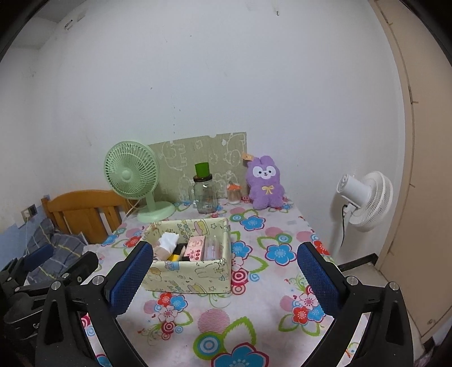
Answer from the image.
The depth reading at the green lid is 24.3 in.
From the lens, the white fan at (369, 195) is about 22.0 in away.
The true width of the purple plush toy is 4.7 in.
